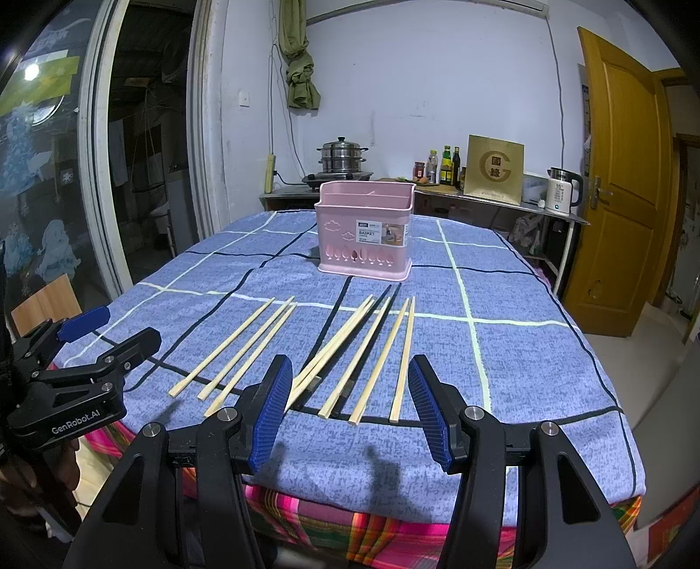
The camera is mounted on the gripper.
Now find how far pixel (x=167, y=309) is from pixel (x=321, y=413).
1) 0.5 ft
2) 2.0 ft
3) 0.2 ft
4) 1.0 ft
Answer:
4)
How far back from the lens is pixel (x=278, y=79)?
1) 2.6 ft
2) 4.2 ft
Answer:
2)
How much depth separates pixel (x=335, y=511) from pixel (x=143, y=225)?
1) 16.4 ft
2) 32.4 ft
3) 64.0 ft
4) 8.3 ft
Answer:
4)
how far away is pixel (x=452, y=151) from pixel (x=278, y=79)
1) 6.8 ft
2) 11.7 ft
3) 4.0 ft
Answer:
3)
